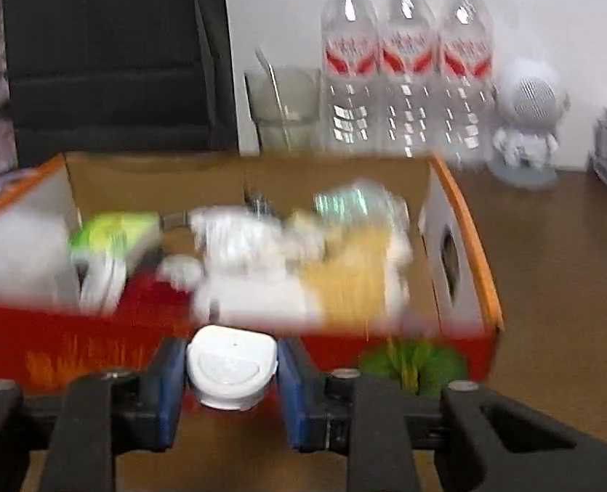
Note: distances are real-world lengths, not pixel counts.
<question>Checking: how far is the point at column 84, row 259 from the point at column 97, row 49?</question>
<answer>Close to 0.291 m.</answer>
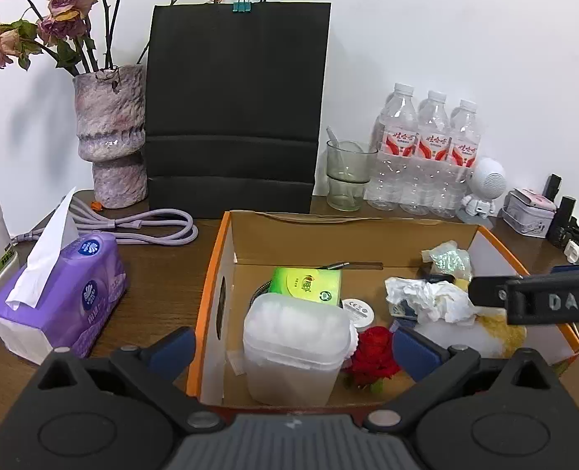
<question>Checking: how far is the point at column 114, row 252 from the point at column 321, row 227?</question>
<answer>Close to 0.229 m.</answer>
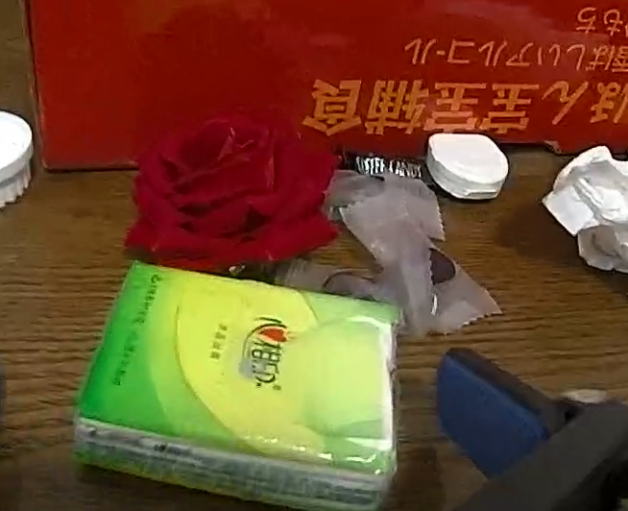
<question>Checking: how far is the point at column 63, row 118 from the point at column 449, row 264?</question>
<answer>Close to 0.128 m.</answer>
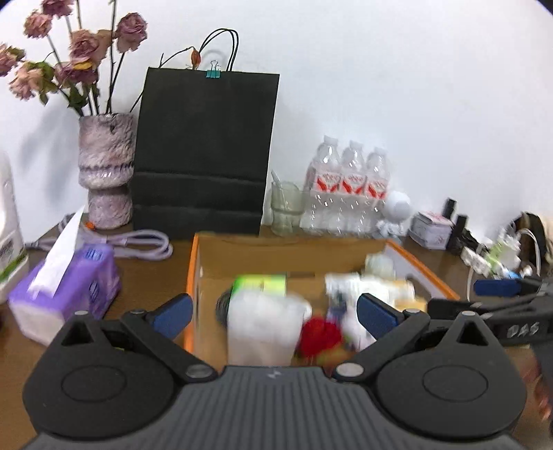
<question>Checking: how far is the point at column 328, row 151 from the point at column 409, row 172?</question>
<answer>Close to 0.257 m.</answer>
